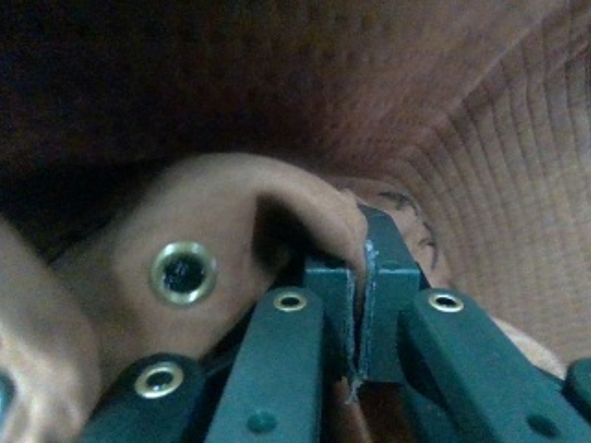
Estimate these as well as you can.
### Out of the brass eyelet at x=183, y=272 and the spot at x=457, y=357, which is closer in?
spot at x=457, y=357

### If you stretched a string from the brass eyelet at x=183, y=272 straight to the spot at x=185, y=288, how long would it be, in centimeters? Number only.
0.3

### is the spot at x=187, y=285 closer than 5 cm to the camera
No

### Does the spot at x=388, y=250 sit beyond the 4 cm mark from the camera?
Yes

